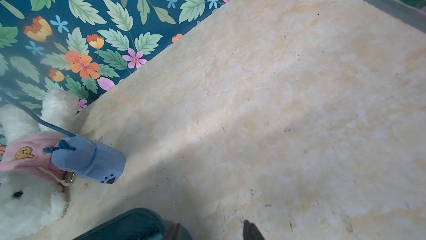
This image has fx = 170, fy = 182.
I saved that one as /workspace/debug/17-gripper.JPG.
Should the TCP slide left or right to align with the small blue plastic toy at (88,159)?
left
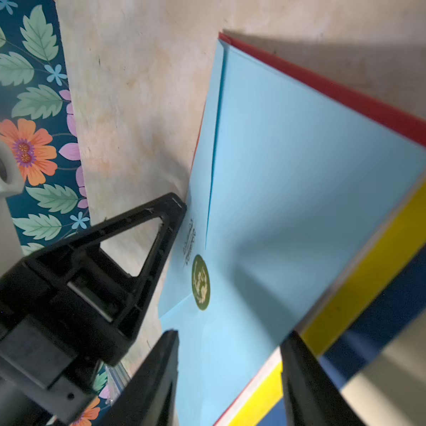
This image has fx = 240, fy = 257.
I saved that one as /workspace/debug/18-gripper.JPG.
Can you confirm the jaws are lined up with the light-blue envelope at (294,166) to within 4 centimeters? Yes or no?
no
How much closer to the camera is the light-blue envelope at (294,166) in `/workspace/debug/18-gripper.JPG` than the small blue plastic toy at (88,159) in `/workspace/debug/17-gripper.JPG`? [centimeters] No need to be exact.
18 centimeters
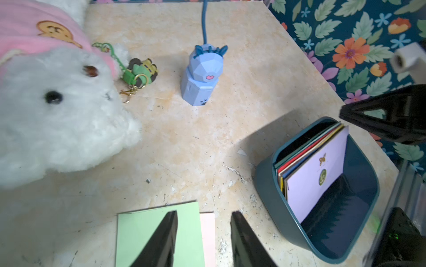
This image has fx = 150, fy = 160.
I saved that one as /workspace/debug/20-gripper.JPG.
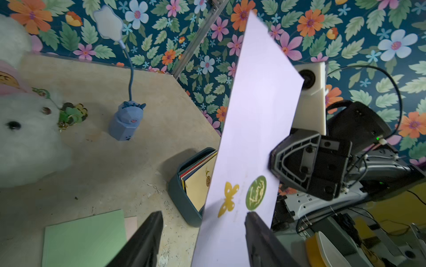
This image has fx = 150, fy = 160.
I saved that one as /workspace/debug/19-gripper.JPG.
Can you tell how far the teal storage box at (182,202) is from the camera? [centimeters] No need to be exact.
approximately 36 centimeters
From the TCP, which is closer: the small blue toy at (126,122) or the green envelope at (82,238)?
the green envelope
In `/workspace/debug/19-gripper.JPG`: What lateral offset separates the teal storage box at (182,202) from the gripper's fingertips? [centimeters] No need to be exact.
6 centimeters left
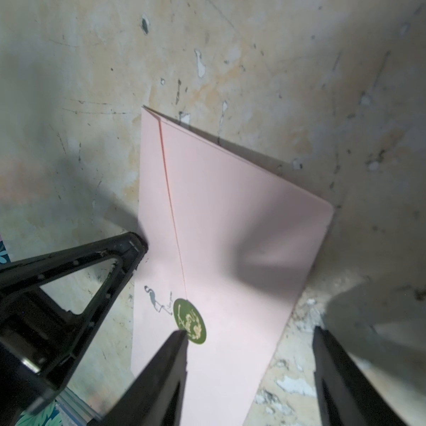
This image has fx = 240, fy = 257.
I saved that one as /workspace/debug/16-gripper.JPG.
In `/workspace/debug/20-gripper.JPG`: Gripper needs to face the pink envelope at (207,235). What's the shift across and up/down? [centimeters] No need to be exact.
0 centimeters right and 14 centimeters down
